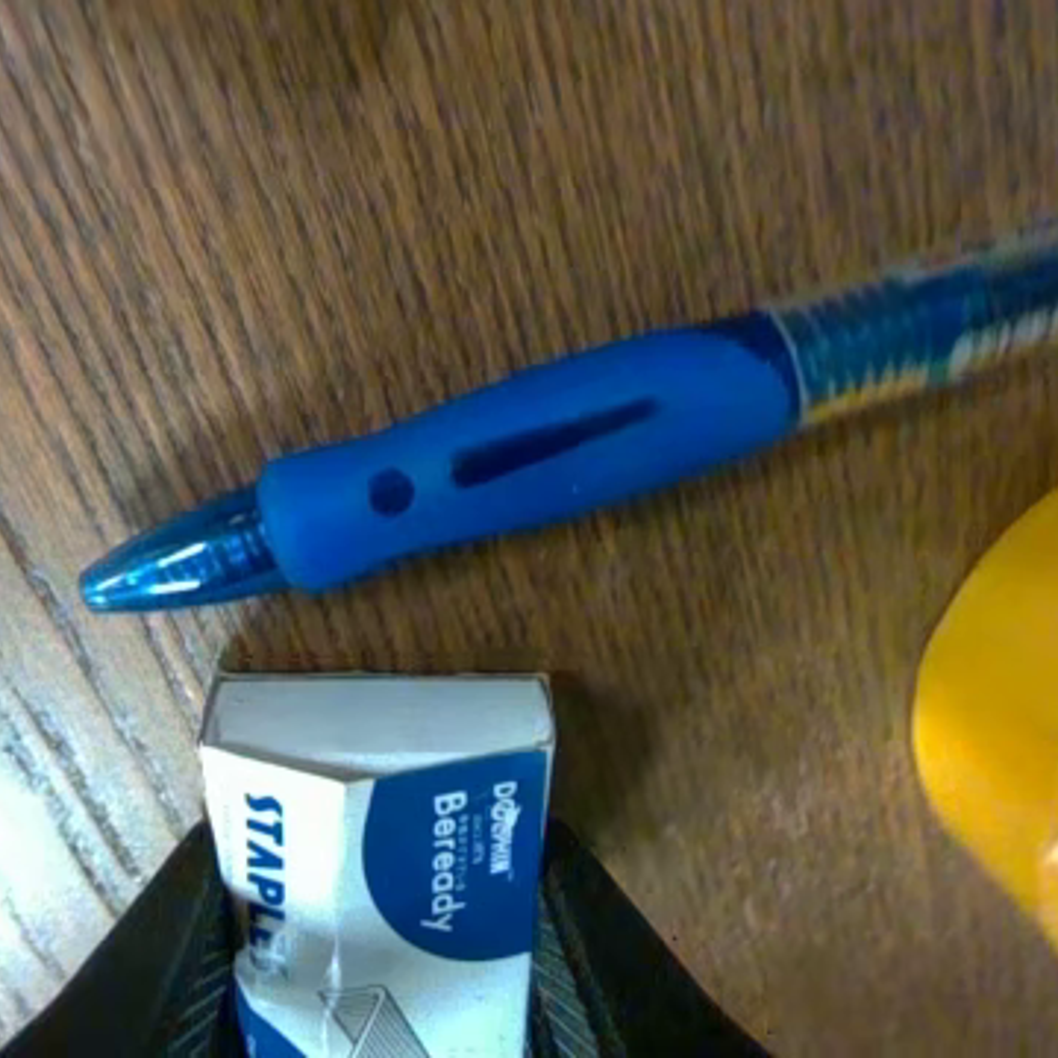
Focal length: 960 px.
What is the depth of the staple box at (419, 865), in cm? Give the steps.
Real span ≈ 2.7 cm
Opposite edges: (216, 865), (542, 865)
Span in pixels = 542 - 216 = 326 px
Depth = focal length * real span / span in pixels = 960 * 2.7 / 326 = 8.0 cm
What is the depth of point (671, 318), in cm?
8.1
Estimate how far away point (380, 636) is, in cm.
9.0
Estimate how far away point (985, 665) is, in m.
0.086
